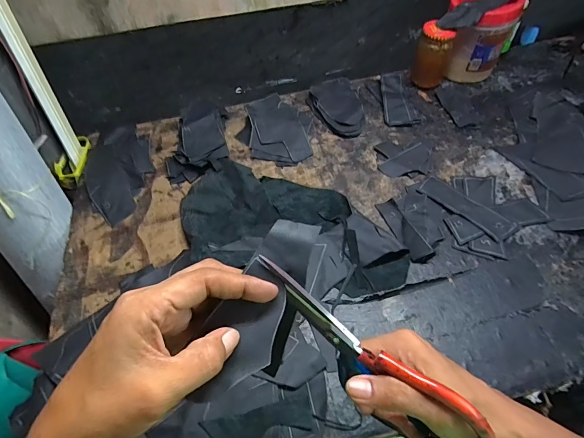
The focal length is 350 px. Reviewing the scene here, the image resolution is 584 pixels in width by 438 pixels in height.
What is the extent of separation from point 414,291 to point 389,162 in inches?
9.22

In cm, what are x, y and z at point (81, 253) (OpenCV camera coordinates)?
(-31.5, 5.1, 52.0)

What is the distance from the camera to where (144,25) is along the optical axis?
0.624m

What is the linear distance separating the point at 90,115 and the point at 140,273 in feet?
1.419

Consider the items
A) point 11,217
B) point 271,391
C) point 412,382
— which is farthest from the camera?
point 11,217

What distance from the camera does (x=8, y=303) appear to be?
652 millimetres

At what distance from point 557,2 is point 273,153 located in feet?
2.316

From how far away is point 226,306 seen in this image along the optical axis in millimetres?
219

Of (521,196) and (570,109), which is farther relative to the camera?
(570,109)

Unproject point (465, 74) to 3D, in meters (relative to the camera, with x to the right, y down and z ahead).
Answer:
(0.344, -0.287, 0.688)

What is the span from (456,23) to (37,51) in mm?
747

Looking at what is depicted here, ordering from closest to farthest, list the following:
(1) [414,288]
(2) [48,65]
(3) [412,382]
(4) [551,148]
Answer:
(3) [412,382], (1) [414,288], (4) [551,148], (2) [48,65]

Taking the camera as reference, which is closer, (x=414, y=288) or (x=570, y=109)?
(x=414, y=288)

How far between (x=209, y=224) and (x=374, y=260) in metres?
0.251

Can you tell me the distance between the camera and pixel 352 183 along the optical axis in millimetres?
571

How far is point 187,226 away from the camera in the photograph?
1.721 ft

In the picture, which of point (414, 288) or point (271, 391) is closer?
point (271, 391)

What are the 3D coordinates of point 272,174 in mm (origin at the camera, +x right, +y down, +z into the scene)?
(-34, -77, 598)

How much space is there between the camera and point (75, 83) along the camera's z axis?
680 mm

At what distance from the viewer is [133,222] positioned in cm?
54.6

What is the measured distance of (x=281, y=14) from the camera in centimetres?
64.6

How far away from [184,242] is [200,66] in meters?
0.386

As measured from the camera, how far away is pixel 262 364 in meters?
0.216
